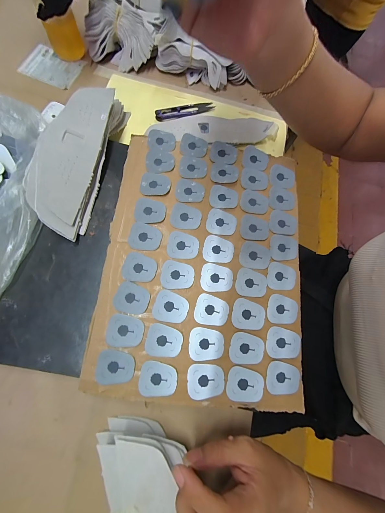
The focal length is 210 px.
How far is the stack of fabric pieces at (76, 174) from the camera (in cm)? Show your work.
Endpoints: (110, 88), (55, 232)
Real size ≈ 19.5 cm
Size in the image = √((110 − 55)² + (232 − 88)²) = 154 px
Depth = focal length × real size ÷ size in the image = 210 × 19.5 ÷ 154 = 26.6 cm
